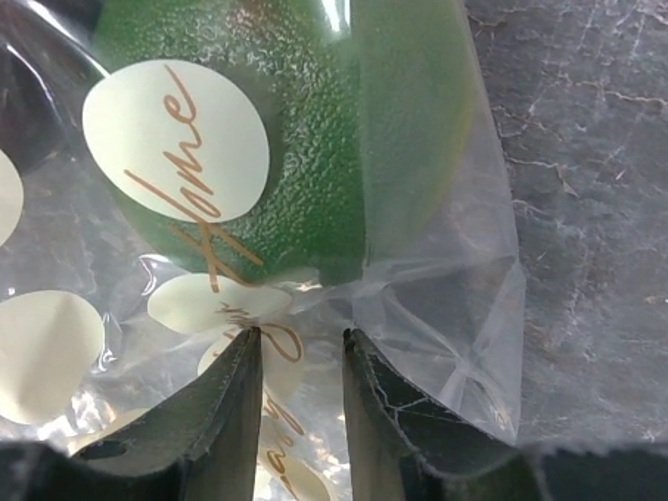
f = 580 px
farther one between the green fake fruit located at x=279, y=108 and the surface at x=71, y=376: The surface at x=71, y=376.
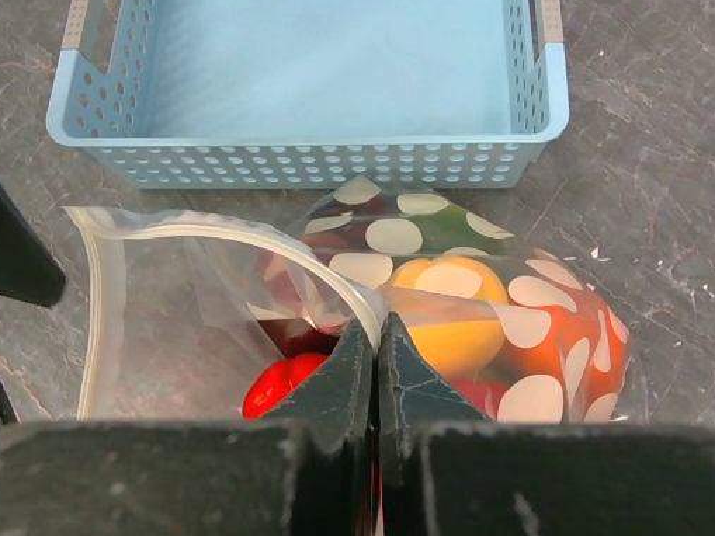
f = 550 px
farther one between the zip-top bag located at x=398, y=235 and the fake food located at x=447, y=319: The zip-top bag.
